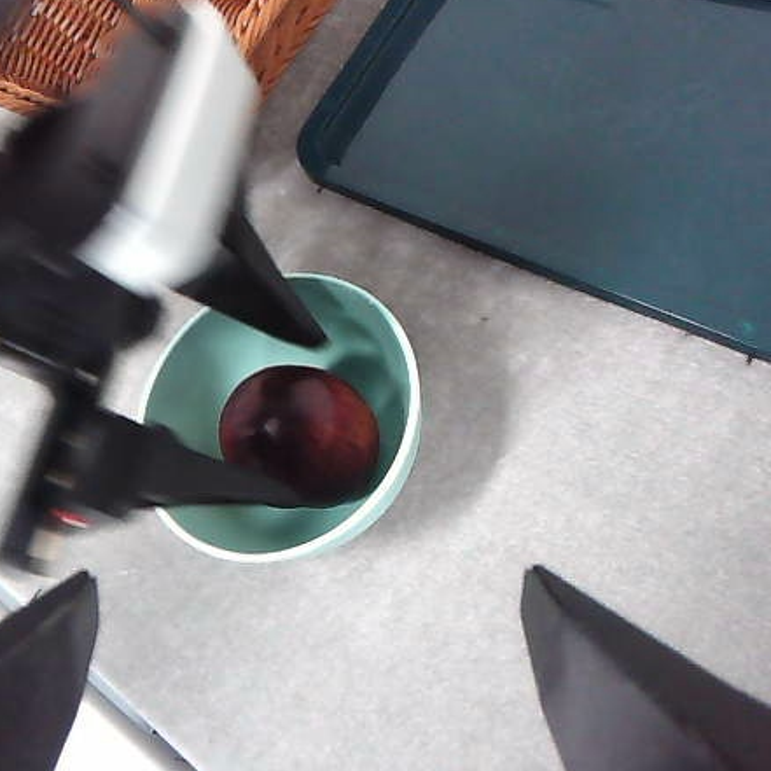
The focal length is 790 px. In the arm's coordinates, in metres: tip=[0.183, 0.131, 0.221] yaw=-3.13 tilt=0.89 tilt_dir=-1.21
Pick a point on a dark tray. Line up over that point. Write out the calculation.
Dark tray: pixel (639, 144)
Where the gripper would land: (522, 706)
Offset right in the picture: about 0.078 m
Offset up in the picture: about 0.228 m
Picture right, in the arm's axes = (cos(yaw), sin(yaw)) = (cos(-3.13), sin(-3.13)) = (-1.000, -0.012)
Picture up, in the arm's axes = (-sin(yaw), cos(yaw)) = (0.012, -1.000)
Move = offset right * picture right + offset up * picture up = 0.078 * (-1.000, -0.012) + 0.228 * (0.012, -1.000) = (-0.075, -0.229) m
Goal = tip + move = (0.183, 0.131) + (-0.075, -0.229) = (0.108, -0.098) m
Distance to move = sqrt((-0.075)^2 + (-0.229)^2) = 0.241 m
Lined up before the move (within 0.02 m)? 0.241 >= 0.02, so no
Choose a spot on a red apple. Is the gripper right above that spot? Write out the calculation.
Red apple: pixel (292, 423)
Where the gripper would land: (522, 706)
Offset right in the picture: about -0.063 m
Offset up in the picture: about 0.096 m
Picture right, in the arm's axes = (cos(yaw), sin(yaw)) = (cos(-3.13), sin(-3.13)) = (-1.000, -0.012)
Picture up, in the arm's axes = (-sin(yaw), cos(yaw)) = (0.012, -1.000)
Move = offset right * picture right + offset up * picture up = -0.063 * (-1.000, -0.012) + 0.096 * (0.012, -1.000) = (0.064, -0.095) m
Goal = tip + move = (0.183, 0.131) + (0.064, -0.095) = (0.247, 0.036) m
Distance to move = sqrt(0.064^2 + (-0.095)^2) = 0.115 m
Lined up (within 0.02 m)? 0.115 >= 0.02, so no
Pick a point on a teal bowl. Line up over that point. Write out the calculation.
Teal bowl: pixel (215, 354)
Where the gripper would land: (522, 706)
Offset right in the picture: about -0.108 m
Offset up in the picture: about 0.145 m
Picture right, in the arm's axes = (cos(yaw), sin(yaw)) = (cos(-3.13), sin(-3.13)) = (-1.000, -0.012)
Picture up, in the arm's axes = (-sin(yaw), cos(yaw)) = (0.012, -1.000)
Move = offset right * picture right + offset up * picture up = -0.108 * (-1.000, -0.012) + 0.145 * (0.012, -1.000) = (0.110, -0.144) m
Goal = tip + move = (0.183, 0.131) + (0.110, -0.144) = (0.293, -0.013) m
Distance to move = sqrt(0.110^2 + (-0.144)^2) = 0.181 m
Lined up before the move (within 0.02 m)? 0.181 >= 0.02, so no
